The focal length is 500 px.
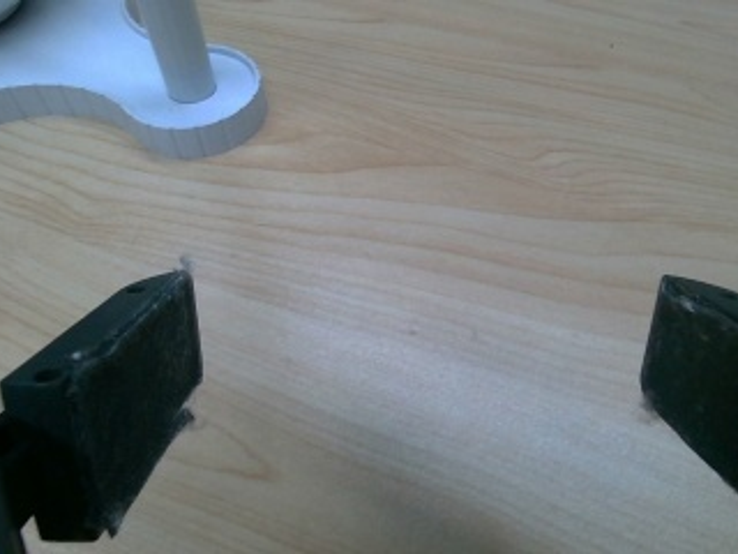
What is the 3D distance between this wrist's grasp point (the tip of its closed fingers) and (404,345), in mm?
50

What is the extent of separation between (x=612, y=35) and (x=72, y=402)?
0.299 meters

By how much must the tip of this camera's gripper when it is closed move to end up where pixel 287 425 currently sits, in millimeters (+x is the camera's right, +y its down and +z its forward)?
(-34, 36, 33)

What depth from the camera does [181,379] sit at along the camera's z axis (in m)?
0.089

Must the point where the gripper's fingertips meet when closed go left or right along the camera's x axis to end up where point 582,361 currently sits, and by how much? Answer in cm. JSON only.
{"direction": "right", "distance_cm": 5.7}

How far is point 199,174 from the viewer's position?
0.199 meters

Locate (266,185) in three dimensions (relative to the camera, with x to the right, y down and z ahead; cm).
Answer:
(-4.0, -3.6, 19.7)

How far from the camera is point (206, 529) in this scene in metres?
0.130

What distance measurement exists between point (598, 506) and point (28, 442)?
134mm

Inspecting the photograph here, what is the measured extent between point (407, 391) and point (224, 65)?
161mm

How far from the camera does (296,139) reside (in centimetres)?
21.1

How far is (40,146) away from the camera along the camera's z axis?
0.207 meters

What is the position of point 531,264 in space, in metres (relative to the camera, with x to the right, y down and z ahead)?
(0.058, -0.005, 0.178)

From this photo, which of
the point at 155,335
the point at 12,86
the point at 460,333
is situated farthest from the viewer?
the point at 12,86

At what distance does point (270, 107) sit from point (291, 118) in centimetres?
1.3

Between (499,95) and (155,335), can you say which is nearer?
(155,335)

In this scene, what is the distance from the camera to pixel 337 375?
154 mm

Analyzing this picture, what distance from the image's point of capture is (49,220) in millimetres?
186

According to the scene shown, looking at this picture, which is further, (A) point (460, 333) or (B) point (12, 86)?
(B) point (12, 86)

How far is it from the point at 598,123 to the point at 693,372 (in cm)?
17.4

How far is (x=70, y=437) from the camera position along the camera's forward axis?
0.062 m

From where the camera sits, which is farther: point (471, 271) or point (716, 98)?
point (716, 98)

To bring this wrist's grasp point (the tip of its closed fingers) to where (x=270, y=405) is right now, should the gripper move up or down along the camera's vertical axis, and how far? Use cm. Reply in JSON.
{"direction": "down", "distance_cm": 3.1}

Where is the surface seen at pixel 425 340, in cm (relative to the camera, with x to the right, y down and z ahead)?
(1.8, 2.0, 16.1)

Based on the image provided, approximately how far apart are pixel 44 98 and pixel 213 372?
0.148 m

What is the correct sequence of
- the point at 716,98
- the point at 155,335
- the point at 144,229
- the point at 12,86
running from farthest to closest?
the point at 716,98
the point at 12,86
the point at 144,229
the point at 155,335

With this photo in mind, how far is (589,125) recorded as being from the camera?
222mm
